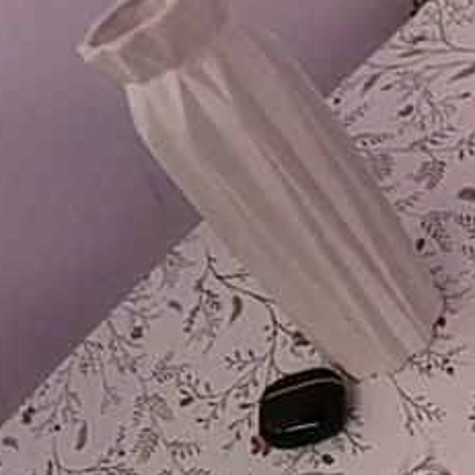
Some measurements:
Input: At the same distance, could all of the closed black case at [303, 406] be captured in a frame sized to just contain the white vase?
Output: yes
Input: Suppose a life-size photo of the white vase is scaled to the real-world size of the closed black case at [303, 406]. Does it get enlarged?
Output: no
